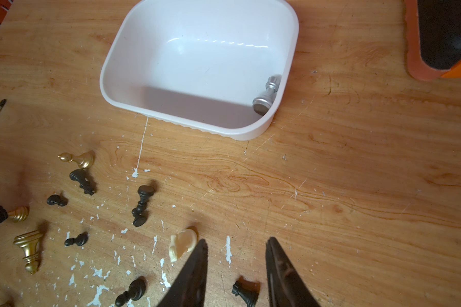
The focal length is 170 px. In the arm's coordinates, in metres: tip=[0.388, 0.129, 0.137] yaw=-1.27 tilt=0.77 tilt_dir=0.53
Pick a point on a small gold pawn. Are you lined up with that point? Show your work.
Small gold pawn: pixel (85, 159)
Going straight down, the gripper lands at: (260, 223)
Error right in the picture ≈ -0.282 m
Error up in the picture ≈ 0.083 m
Picture right, in the arm's axes = (cos(yaw), sin(yaw)) = (cos(-1.27), sin(-1.27)) = (0.296, -0.955)
Picture up, in the arm's axes = (-sin(yaw), cos(yaw)) = (0.955, 0.296)
Move = error right × picture right + error up × picture up = -0.282 × (0.296, -0.955) + 0.083 × (0.955, 0.296) = (-0.004, 0.294) m
New position = tip + move = (0.388, 0.129) + (-0.004, 0.294) = (0.384, 0.423) m
Length of the move = √((-0.004)² + 0.294²) = 0.294 m
Lined up (within 0.02 m)? 0.294 ≥ 0.02, so no
